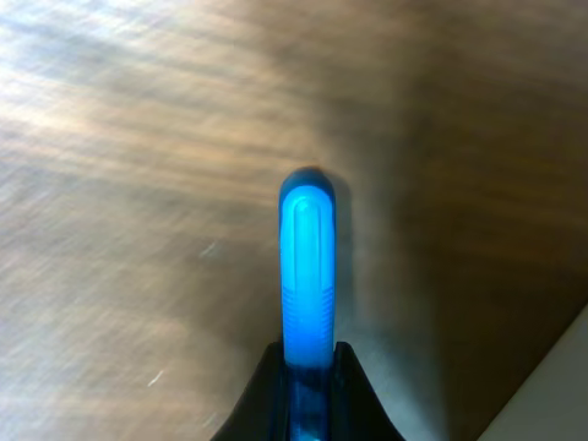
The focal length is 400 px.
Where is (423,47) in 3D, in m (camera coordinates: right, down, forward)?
(0.023, -0.031, 0.071)

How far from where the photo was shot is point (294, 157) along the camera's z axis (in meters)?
0.079

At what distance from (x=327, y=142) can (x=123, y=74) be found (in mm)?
38

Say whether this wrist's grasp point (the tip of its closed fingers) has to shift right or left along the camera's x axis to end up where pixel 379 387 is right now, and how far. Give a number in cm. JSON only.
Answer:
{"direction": "right", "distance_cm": 2.1}

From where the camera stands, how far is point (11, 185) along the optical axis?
0.077 m

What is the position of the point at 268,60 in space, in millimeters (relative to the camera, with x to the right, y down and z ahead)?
(-4, -28, 70)

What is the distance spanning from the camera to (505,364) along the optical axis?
0.380ft

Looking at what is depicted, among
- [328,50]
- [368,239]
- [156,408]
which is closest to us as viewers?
[328,50]

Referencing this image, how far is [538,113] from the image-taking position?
0.258ft

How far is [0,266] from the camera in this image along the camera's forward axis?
85mm

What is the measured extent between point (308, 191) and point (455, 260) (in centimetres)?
4.7

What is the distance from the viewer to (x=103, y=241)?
8.4 centimetres

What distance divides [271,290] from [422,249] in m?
0.037

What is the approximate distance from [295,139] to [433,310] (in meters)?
0.059

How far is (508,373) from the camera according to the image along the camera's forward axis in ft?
0.385

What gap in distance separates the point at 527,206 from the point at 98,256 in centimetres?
9.6

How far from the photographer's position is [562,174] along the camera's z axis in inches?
3.39

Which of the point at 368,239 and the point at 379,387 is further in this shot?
the point at 379,387

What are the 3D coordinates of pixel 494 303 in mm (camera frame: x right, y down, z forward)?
(54, 22, 103)

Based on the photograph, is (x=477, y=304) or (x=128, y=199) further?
(x=477, y=304)

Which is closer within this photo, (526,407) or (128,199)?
(128,199)

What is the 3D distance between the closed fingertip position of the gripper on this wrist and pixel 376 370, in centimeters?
2.7

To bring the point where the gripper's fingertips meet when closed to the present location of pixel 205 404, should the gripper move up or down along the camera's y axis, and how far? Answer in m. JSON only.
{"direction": "down", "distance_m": 0.018}

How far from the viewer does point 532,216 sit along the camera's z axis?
0.091 metres

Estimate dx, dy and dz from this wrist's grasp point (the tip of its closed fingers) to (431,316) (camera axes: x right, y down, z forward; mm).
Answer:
(33, -9, 8)

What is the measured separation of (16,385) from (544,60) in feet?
0.461

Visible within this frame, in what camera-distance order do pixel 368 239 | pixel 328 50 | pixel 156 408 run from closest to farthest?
pixel 328 50 → pixel 368 239 → pixel 156 408
